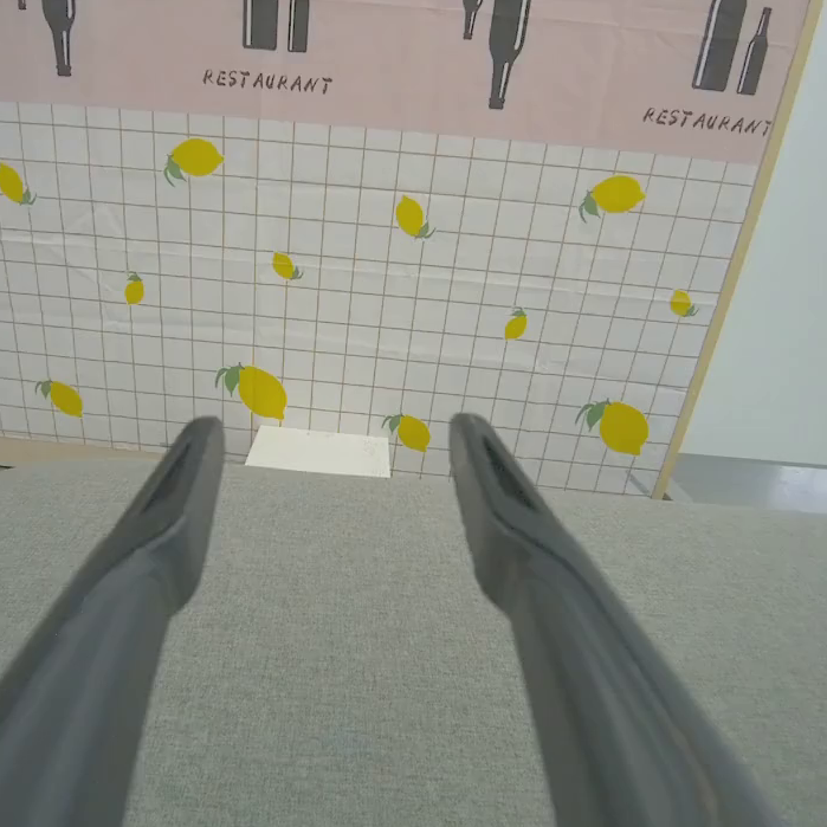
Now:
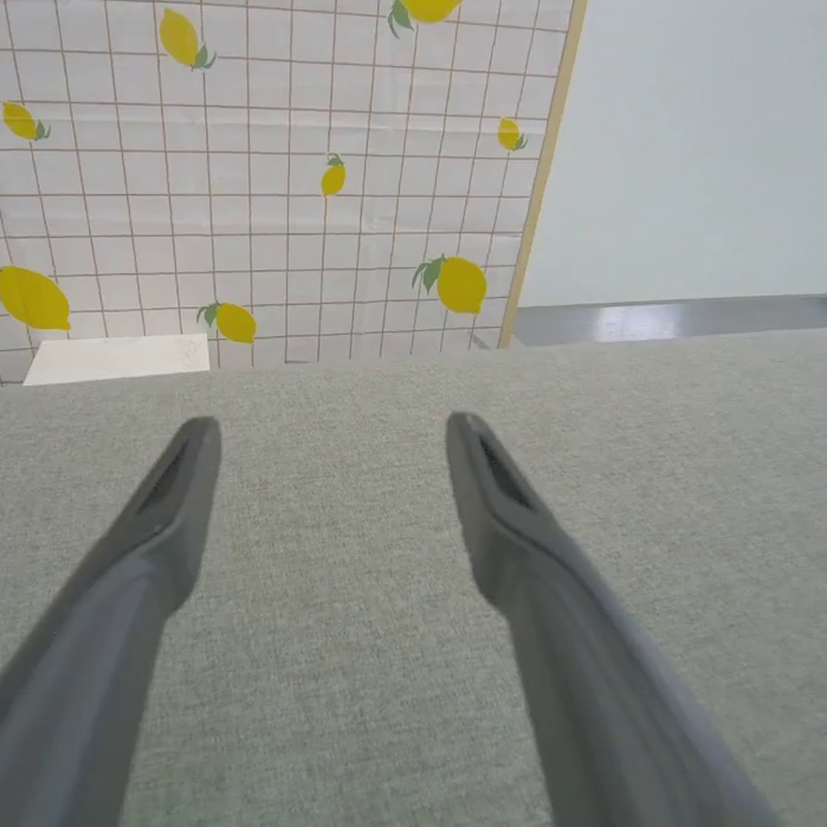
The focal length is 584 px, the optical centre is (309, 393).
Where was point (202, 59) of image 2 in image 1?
[424, 232]
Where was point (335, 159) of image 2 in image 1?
[519, 311]
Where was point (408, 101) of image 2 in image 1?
[589, 271]
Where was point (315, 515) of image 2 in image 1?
hidden
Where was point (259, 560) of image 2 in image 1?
[473, 604]
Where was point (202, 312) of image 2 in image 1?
[388, 421]
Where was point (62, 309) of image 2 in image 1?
[280, 403]
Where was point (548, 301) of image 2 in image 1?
[717, 451]
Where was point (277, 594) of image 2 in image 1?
[484, 624]
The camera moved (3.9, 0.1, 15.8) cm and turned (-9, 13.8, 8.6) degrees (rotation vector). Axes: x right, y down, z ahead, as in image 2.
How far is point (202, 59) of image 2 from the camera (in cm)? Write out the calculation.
In image 1: (424, 232)
Lens distortion: small
Without the rotation = (424, 232) rotated by (9, -13.8, -8.6) degrees = (251, 125)
Disparity in y = 125 − 59 = 66 px
Pixels from centre = 125 − 393 = -268 px
Depth = (focal length × move down − pixels from centre × move ahead) ÷ disparity = (584 × 0.1 − (-268) × 15.8) ÷ 66 = (58.4 − (-4234.4)) ÷ 66 = 4292.8 ÷ 66 = 65.0 cm
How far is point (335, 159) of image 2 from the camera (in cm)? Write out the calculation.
In image 1: (519, 311)
Lens distortion: small
Without the rotation = (519, 311) rotated by (9, -13.8, -8.6) degrees = (354, 201)
Disparity in y = 201 − 159 = 42 px
Pixels from centre = 201 − 393 = -192 px
Depth = (focal length × move down − pixels from centre × move ahead) ÷ disparity = (584 × 0.1 − (-192) × 15.8) ÷ 42 = (58.4 − (-3033.6)) ÷ 42 = 3092 ÷ 42 = 73.6 cm
